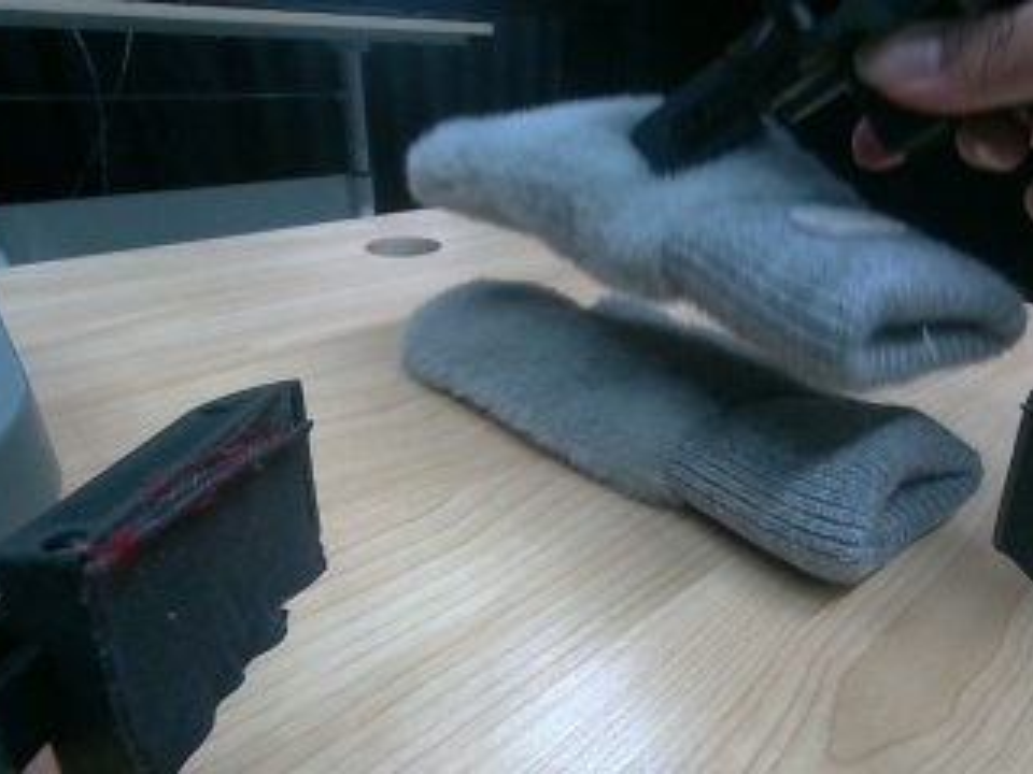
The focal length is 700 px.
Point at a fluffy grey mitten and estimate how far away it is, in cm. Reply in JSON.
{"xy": [831, 475], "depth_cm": 18.7}
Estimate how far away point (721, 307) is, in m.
0.189
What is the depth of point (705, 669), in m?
0.167
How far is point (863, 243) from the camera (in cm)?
17.7
